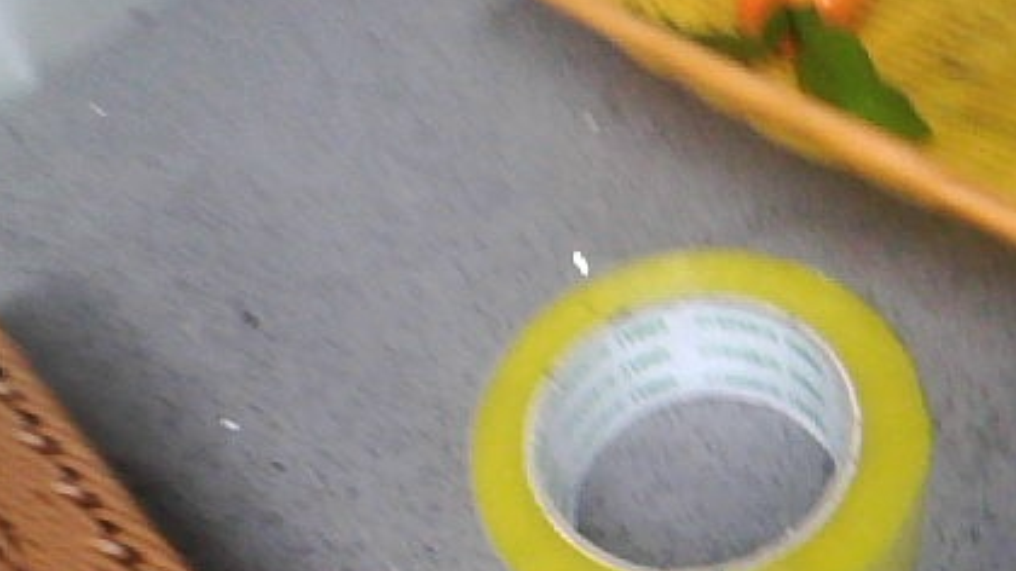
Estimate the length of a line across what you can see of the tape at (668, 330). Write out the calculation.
Physical span ≈ 10.5 cm
Edge pixels: (489, 535), (922, 404)
Span in pixels = √((922 − 489)² + (535 − 404)²) = 452 px
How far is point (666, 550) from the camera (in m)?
0.323
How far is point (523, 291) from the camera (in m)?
0.376
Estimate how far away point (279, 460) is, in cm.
36.5
